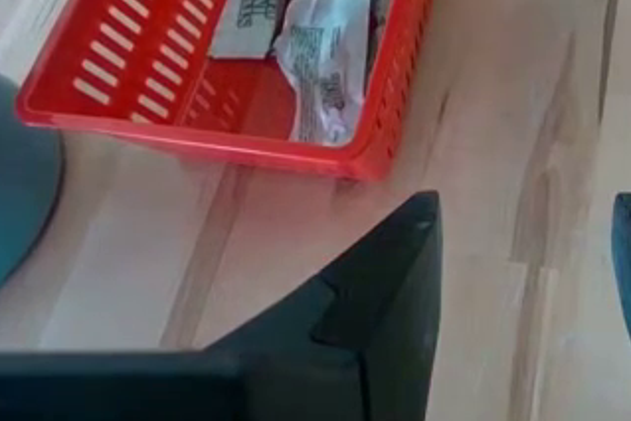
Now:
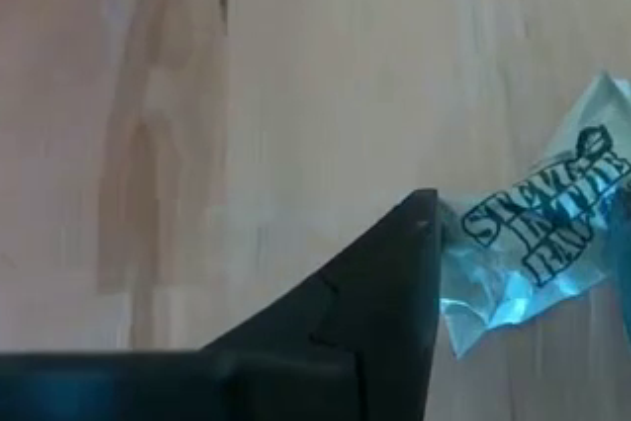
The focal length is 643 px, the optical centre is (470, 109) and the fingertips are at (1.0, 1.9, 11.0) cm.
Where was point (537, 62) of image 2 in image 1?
out of view
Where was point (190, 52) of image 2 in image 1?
[577, 139]
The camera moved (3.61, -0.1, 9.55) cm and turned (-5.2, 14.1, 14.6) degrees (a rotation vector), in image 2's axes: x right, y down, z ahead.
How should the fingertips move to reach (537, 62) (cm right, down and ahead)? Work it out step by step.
In image 1: out of view, so can't triangulate
Estimated depth ≈ 12.2 cm
Right of the camera = (x − centre x) × depth ÷ focal length = (537 − 470) × 12.2 ÷ 643 = 1.3 cm
Down from the camera = (y − centre y) × depth ÷ focal length = (62 − 109) × 12.2 ÷ 643 = -0.9 cm
Offset = (right, down, depth) − fingertips = (1.3, -0.9, 12.2) − (1.0, 1.9, 11.0) = (0.3, -2.8, 1.2) cm
Would closing now pinch that exact spot? no
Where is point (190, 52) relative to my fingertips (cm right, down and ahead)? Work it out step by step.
In image 1: (577, 139)
Lens distortion: small
Corrected for the turn = (577, 139) rotated by (5.2, -14.1, -14.6) degrees = (416, 73)
Parallax in x = 416 − 190 = 226 px
Pixels from centre = 416 − 470 = -54 px
Depth = (focal length × move right − pixels from centre × move ahead) ÷ parallax = (643 × 3.61 − (-54) × 9.55) ÷ 226 = (2321.23 − (-515.7)) ÷ 226 = 2836.93 ÷ 226 = 12.6 cm
Right of the camera = (x − centre x) × depth ÷ focal length = (190 − 470) × 12.6 ÷ 643 = -5.5 cm
Down from the camera = (y − centre y) × depth ÷ focal length = (52 − 109) × 12.6 ÷ 643 = -1.1 cm
Offset = (right, down, depth) − fingertips = (-5.5, -1.1, 12.6) − (1.0, 1.9, 11.0) = (-6.5, -3.0, 1.6) cm
Would closing now pinch that exact spot? no
